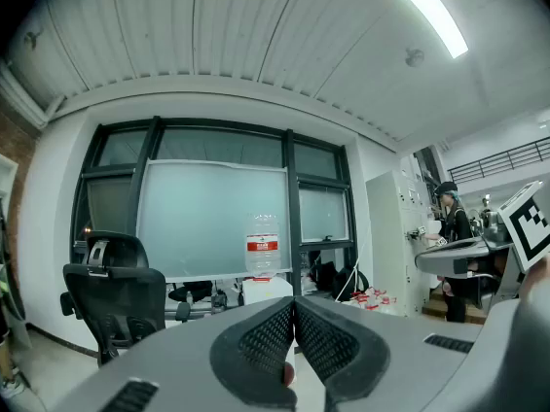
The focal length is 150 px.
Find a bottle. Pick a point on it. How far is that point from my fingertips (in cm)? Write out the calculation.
Where the fingertips would meet: at (300, 293), depth ≈ 11.0 cm
Bottle: at (262, 230), depth ≈ 88.5 cm
Ahead = object depth - fingertip depth = 88.5 - 11.0 = 77.5 cm
Right of the fingertips ≈ -17.6 cm
Down from the fingertips ≈ -2.5 cm
Straight-line distance = √(ahead² + right² + down²) = √(77.5² + (-17.6)² + (-2.5)²) = 79.5 cm
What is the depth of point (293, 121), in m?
1.553
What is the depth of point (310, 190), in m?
1.780
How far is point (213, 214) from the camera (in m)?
1.335
